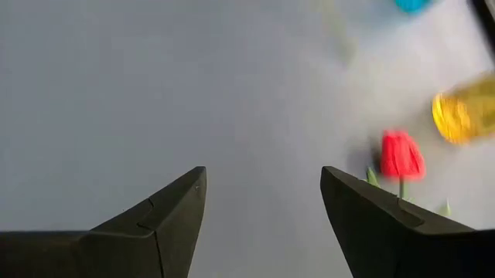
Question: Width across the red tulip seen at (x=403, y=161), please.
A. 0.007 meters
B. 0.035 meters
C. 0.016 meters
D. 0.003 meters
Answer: B

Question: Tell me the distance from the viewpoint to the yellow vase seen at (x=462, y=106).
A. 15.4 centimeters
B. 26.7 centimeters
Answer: B

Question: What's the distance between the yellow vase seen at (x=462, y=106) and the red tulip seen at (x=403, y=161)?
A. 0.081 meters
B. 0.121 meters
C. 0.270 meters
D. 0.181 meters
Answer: B

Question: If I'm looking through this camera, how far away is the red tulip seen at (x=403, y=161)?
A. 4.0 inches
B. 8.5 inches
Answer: B

